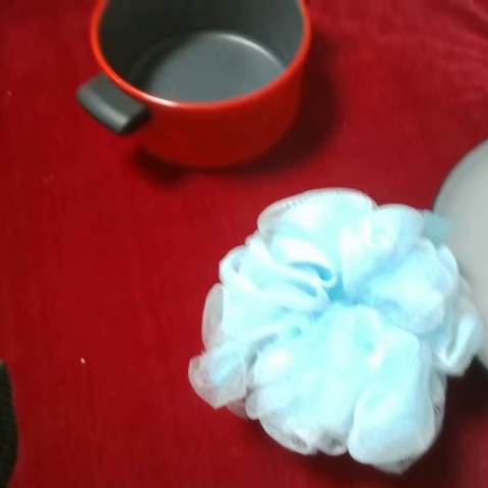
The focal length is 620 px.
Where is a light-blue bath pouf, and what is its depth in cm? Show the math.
Pixel: (337, 325)
Opposite edges: (213, 289), (470, 362)
Apparent span = √((470 − 213)² + (362 − 289)²) = 267 px
Actual span ≈ 13.4 cm
Distance = focal length × actual span / apparent span = 620 × 13.4 / 267 = 31.1 cm
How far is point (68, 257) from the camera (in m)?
0.41
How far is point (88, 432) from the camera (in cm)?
35.4
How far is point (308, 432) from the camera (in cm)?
28.8
